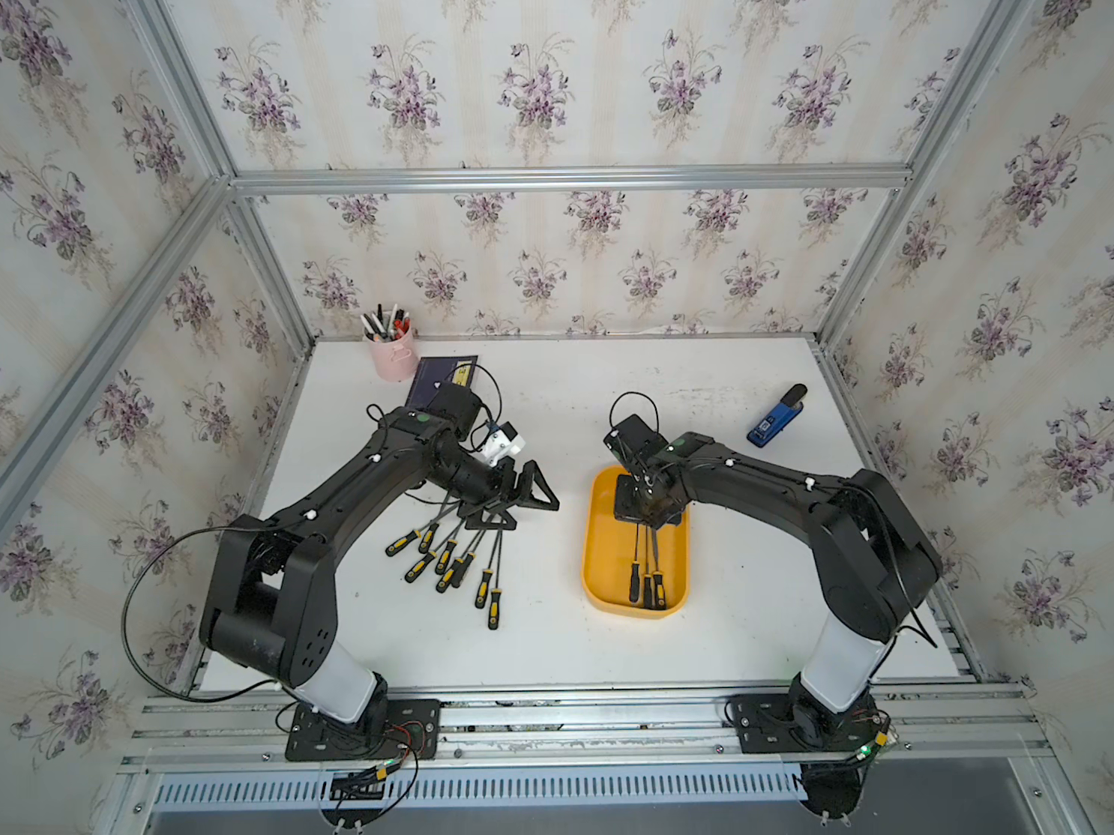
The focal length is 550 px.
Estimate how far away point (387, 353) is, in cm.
108.5
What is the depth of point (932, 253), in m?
0.958
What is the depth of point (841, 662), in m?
0.582
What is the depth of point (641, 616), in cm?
83.4
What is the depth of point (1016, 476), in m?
0.794
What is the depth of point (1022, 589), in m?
0.786
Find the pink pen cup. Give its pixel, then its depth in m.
(391, 337), 1.055 m
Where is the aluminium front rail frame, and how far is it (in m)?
(965, 725), 0.766 m
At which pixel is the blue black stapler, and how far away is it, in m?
(790, 405), 1.050 m
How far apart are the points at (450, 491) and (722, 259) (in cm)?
75.1
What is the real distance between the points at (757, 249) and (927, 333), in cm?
34.3
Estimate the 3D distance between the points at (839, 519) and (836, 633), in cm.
16.5
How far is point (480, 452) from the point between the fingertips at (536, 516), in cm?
12.5
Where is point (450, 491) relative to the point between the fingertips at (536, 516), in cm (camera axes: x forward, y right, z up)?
-7.2, -11.1, 5.0
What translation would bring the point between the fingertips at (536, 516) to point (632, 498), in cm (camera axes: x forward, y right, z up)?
2.3, 14.3, 2.3
